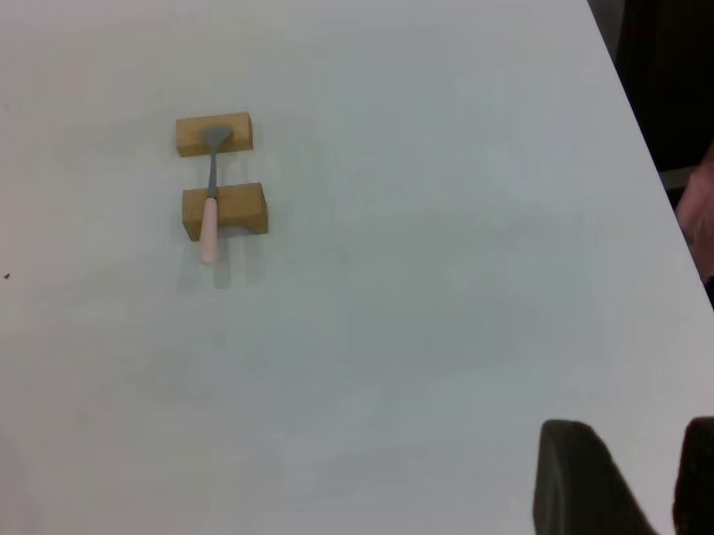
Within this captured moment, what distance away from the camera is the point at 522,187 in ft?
1.854

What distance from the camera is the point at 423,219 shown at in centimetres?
55.3

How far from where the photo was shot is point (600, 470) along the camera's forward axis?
10.2 cm

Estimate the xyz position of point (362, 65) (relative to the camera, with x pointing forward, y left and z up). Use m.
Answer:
(0.635, -0.005, 0.181)

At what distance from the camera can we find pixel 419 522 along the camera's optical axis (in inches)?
17.34

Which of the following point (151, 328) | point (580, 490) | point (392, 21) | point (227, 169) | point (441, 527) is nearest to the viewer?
point (580, 490)

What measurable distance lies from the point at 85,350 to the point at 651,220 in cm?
43.3

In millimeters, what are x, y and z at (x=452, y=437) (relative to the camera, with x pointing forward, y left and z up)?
(466, -63, -113)

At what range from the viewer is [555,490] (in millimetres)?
99

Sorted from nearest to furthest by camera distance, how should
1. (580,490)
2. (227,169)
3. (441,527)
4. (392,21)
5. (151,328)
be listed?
(580,490)
(441,527)
(151,328)
(227,169)
(392,21)

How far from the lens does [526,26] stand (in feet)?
2.144

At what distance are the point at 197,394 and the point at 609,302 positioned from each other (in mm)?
299

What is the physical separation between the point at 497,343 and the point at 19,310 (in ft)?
1.148

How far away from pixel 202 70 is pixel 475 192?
0.272 meters

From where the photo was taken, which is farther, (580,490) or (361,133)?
(361,133)

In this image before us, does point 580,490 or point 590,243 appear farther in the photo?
point 590,243

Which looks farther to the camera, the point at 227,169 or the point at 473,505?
the point at 227,169

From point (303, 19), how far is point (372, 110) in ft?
0.425

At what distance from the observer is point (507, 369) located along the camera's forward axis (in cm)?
48.9

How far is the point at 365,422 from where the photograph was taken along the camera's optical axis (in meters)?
0.473

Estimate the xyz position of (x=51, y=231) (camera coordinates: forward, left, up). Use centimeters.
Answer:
(55.7, 24.0, 2.9)

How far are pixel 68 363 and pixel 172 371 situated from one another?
0.074 metres

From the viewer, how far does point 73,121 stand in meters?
0.612
